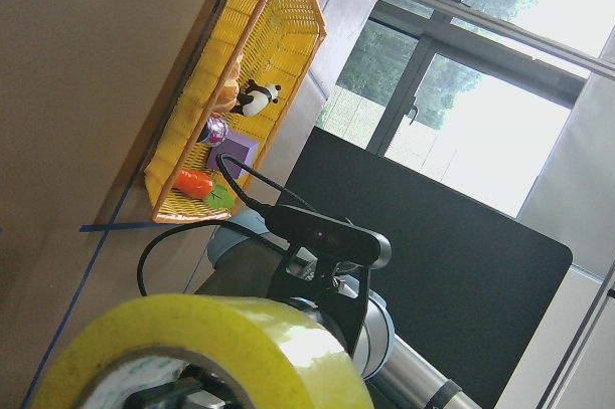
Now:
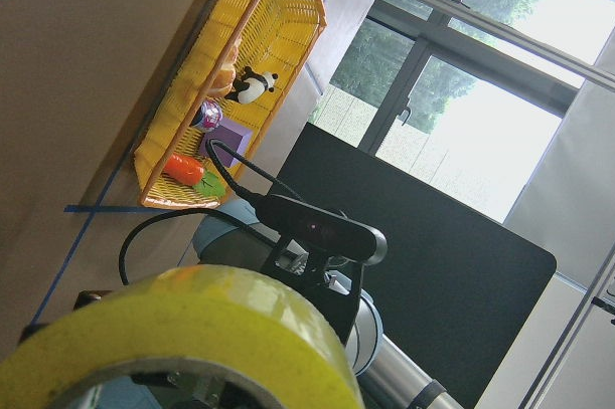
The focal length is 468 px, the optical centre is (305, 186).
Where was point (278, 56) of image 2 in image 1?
[280, 68]
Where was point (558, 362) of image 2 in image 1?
[575, 356]
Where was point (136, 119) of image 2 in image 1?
[145, 138]
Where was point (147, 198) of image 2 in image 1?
[158, 214]
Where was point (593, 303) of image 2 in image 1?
[609, 296]
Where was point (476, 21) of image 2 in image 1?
[477, 20]
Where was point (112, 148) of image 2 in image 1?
[123, 167]
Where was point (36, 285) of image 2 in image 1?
[56, 303]
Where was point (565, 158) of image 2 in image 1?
[575, 149]
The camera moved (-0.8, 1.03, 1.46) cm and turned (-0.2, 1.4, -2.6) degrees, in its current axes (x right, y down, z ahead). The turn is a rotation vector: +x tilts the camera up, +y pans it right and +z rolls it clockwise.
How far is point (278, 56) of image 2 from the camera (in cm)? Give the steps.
Same point in image 1: (280, 68)
Lens distortion: small
With the camera's turn undone = (280, 68) rotated by (0.2, -1.4, 2.6) degrees = (274, 65)
Disparity in y = 65 − 56 = 9 px, too small to triangulate
Estimated depth ≈ 84.3 cm
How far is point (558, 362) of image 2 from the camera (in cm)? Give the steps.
Same point in image 1: (575, 356)
Lens distortion: small
With the camera's turn undone = (575, 356) rotated by (0.2, -1.4, 2.6) degrees = (552, 364)
Disparity in x = 552 − 558 = -6 px, too small to triangulate
Estimated depth ≈ 123.4 cm
